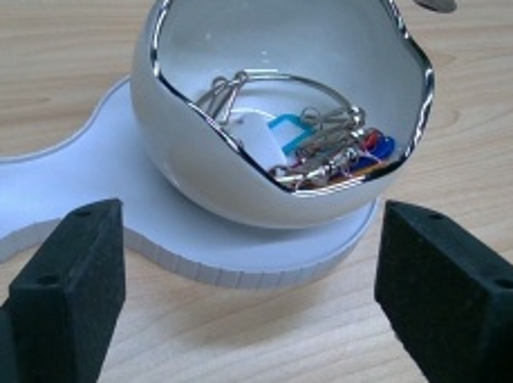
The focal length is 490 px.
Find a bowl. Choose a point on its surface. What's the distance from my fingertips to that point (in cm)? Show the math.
Where the fingertips would meet: at (250, 236), depth ≈ 11.2 cm
Bowl: at (283, 70), depth ≈ 27.4 cm
Forward = object depth − fingertip depth = 27.4 − 11.2 = 16.2 cm
Right of the fingertips ≈ 3.4 cm
Down from the fingertips ≈ -8.4 cm
Total distance = √(forward² + right² + down²) = √(16.2² + 3.4² + (-8.4)²) = 18.6 cm
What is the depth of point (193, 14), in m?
0.24
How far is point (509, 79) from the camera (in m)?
0.40
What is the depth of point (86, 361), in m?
0.08
